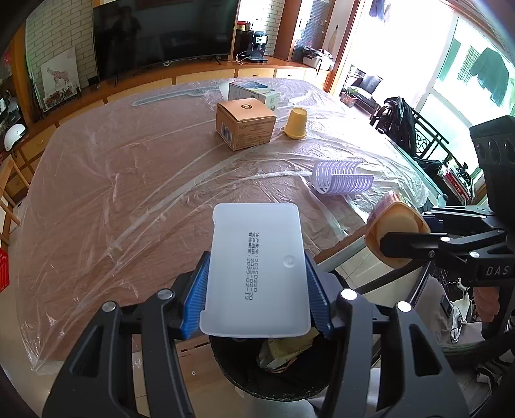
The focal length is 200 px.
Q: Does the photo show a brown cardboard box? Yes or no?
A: yes
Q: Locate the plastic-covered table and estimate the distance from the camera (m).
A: x=128, y=179, 0.191 m
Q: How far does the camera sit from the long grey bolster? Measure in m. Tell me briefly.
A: This image doesn't seem to have a long grey bolster in it.
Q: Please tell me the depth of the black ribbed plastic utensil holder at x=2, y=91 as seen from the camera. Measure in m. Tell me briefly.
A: I don't see any black ribbed plastic utensil holder in this image.
